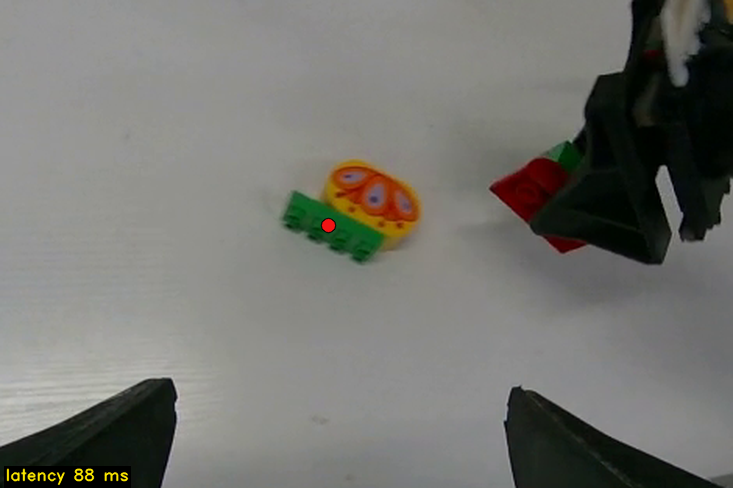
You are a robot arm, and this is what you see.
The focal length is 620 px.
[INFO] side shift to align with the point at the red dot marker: Left 17 millimeters
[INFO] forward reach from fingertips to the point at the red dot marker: 209 millimeters
